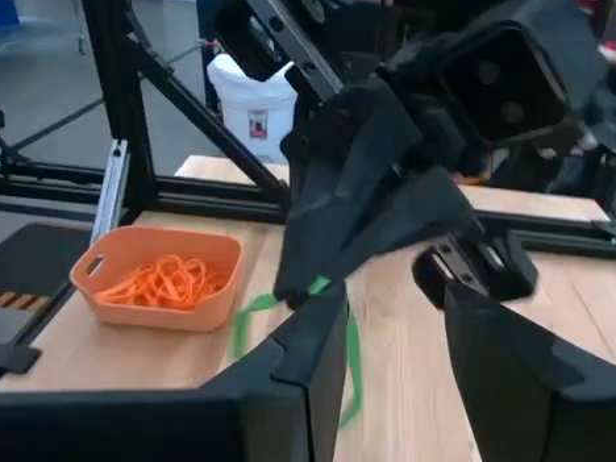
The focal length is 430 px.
Q1. What's the distance from my viewpoint to the orange basket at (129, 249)?
A1. 0.470 m from the camera.

Q2. Gripper needs to go left or right to reach the orange basket?
A2. The orange basket? left.

